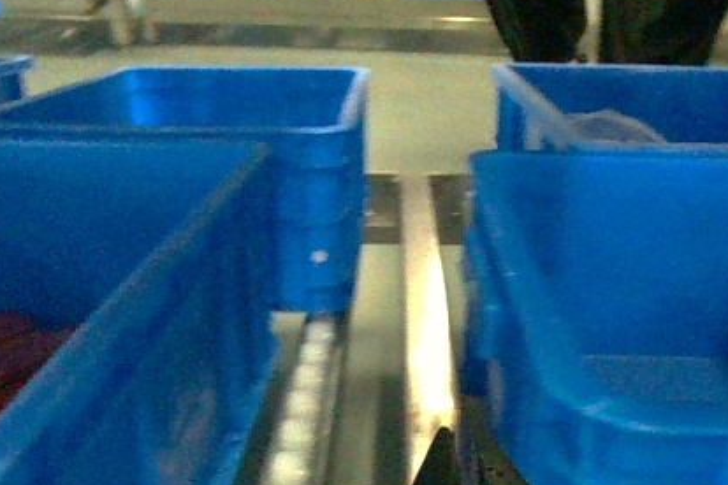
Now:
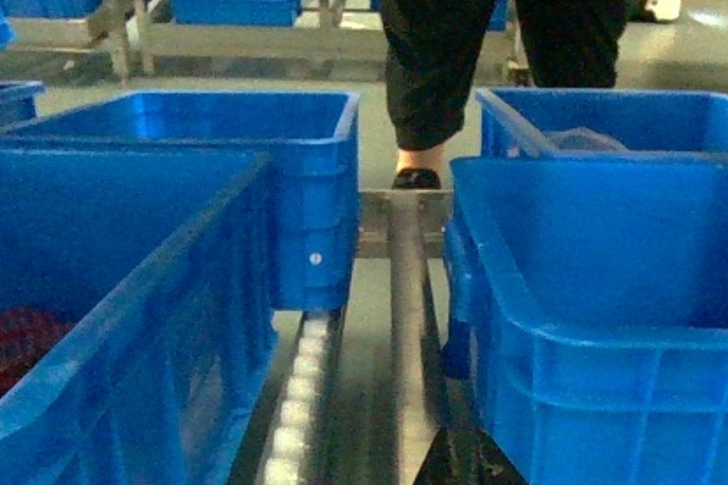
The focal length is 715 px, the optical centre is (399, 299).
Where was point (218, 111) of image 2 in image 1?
[217, 89]
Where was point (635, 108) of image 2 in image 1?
[665, 87]
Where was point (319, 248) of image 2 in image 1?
[323, 245]
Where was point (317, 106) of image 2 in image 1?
[322, 85]
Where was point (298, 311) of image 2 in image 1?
[300, 313]
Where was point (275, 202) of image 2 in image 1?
[274, 197]
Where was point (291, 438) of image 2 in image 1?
[290, 464]
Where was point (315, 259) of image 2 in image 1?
[319, 257]
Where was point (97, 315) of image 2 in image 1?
[45, 378]
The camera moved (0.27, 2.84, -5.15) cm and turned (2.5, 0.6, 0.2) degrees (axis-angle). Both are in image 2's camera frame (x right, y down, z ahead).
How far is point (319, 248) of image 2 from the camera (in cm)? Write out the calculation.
Match in image 1: (323, 245)
Lens distortion: small
With the camera's turn undone = (323, 245) rotated by (-2.5, -0.6, -0.2) degrees = (315, 277)
Disparity in y = 277 - 248 = 29 px
Pixels from centre = 277 - 299 = -22 px
Depth = (focal length · move down - pixels from centre · move ahead) / disparity = (715 · 2.84 - (-22) · (-5.15)) / 29 = (2030.6 - 113.3) / 29 = 1917.3 / 29 = 66.1 cm
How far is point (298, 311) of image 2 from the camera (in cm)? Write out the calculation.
Match in image 1: (300, 313)
Lens distortion: small
With the camera's turn undone = (300, 313) rotated by (-2.5, -0.6, -0.2) degrees = (292, 345)
Disparity in y = 345 - 311 = 34 px
Pixels from centre = 345 - 299 = 46 px
Depth = (focal length · move down - pixels from centre · move ahead) / disparity = (715 · 2.84 - 46 · (-5.15)) / 34 = (2030.6 - (-236.9)) / 34 = 2267.5 / 34 = 66.7 cm
